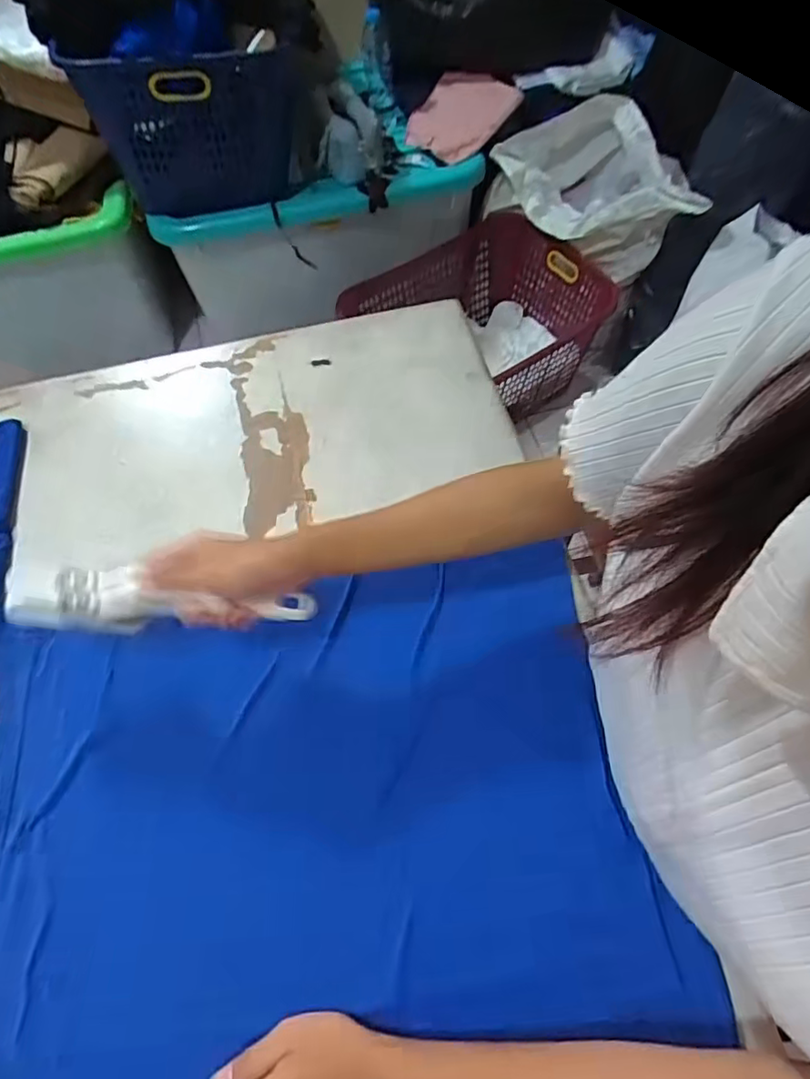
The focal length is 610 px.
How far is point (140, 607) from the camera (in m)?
0.433
